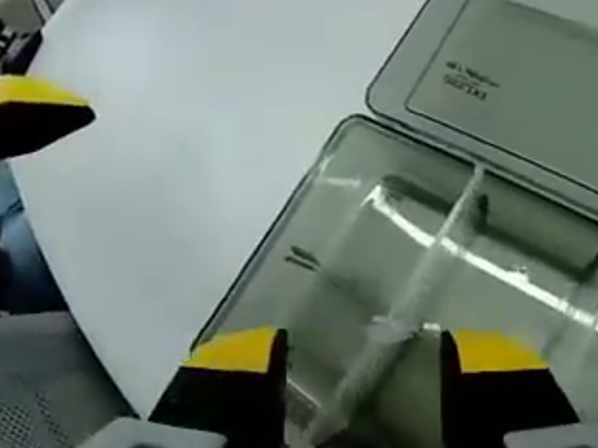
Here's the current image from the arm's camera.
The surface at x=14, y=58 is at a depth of 468 mm.
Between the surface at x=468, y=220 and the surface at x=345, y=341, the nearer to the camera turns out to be the surface at x=468, y=220.
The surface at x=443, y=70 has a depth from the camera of 150 mm.
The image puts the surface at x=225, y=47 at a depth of 269 mm.
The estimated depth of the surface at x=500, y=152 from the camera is 132 mm.
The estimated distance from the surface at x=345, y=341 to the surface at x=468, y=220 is 74 mm.
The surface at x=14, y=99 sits 115 mm from the camera.
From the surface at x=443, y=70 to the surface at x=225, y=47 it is 177 mm.
